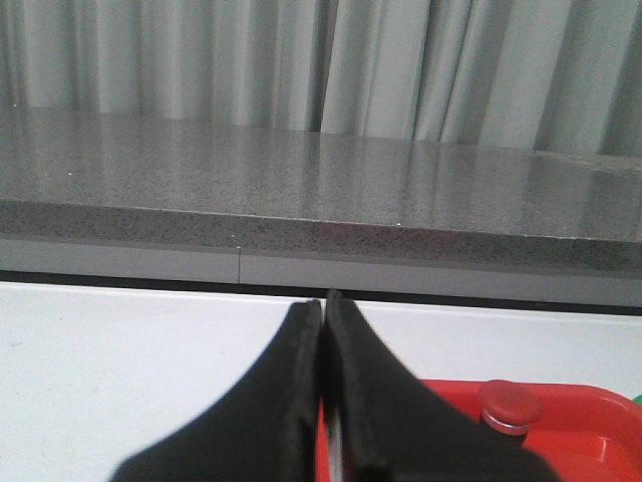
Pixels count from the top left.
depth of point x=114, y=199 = 22 inches
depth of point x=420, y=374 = 18 inches
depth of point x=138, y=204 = 22 inches
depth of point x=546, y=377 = 19 inches
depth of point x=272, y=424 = 3 inches
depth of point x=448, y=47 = 45 inches
